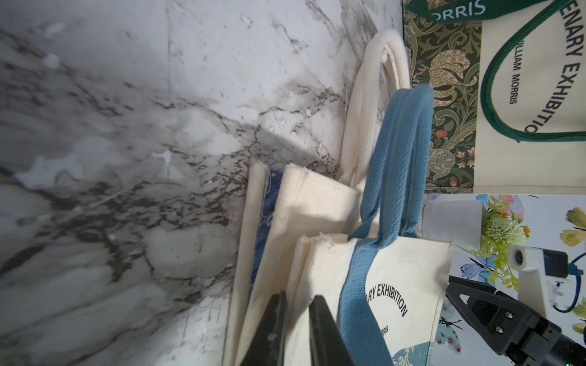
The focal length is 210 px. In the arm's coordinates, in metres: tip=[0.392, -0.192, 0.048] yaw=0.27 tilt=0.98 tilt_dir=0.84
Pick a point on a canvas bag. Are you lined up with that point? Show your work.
Canvas bag: at (396, 285)
Spot straight below the gripper: (296, 302)
Offset right in the image ≈ 0.136 m
Offset up in the image ≈ -0.038 m (measured parallel to the ground, though from here the point appears above the landing spot)
Image right, in the arm's axes = (cos(yaw), sin(yaw)) = (cos(0.27), sin(0.27)) = (0.964, 0.267)
Image up, in the arm's axes = (-sin(yaw), cos(yaw)) = (-0.267, 0.964)
Move = offset right × image right + offset up × image up = 0.136 × (0.964, 0.267) + (-0.038) × (-0.267, 0.964) = (0.141, 0.000) m
Target = tip + move = (0.392, -0.192) + (0.141, 0.000) = (0.533, -0.192) m
Distance to move = √(0.141² + 0.000²) = 0.141 m
Lined up (within 0.02 m)? 0.141 ≥ 0.02, so no
